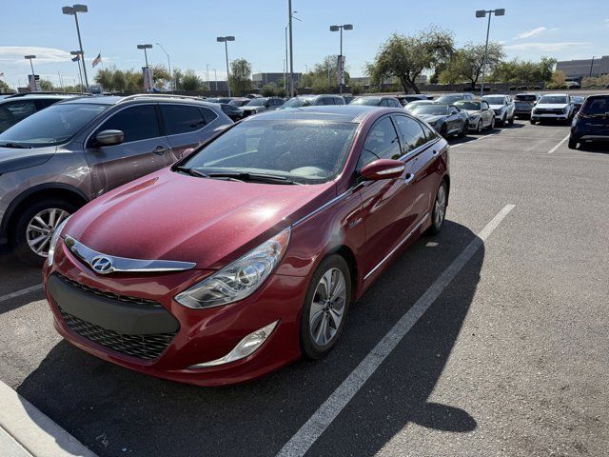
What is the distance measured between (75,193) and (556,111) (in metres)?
25.0

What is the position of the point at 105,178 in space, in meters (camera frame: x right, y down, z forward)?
(-2.23, -0.56, 5.09)

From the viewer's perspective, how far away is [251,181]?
332cm

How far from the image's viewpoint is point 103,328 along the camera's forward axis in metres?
2.51

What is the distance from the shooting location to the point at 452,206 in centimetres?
709

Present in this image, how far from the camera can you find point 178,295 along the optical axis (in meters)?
2.32

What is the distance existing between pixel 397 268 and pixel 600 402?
2198mm

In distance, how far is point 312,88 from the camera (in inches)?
3007

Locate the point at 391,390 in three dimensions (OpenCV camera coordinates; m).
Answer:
(0.52, 0.97, 2.73)

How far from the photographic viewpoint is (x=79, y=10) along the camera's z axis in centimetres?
2736

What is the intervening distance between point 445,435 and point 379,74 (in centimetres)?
5550

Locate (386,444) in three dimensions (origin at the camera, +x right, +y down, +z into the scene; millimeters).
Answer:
(421, 1104, 2326)

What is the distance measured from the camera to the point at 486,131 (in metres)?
20.9

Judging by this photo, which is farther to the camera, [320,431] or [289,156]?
[289,156]

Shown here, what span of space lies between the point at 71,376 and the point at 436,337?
2.48 metres

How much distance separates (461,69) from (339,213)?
6546 cm

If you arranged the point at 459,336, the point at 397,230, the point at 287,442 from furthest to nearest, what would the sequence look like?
the point at 397,230 > the point at 459,336 > the point at 287,442

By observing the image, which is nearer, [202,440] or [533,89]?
[202,440]

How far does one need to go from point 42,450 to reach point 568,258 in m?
4.95

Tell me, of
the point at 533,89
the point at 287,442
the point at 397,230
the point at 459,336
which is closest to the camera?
the point at 287,442

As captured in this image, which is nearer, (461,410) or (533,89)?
(461,410)

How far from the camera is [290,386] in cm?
278

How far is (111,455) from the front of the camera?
2268 mm
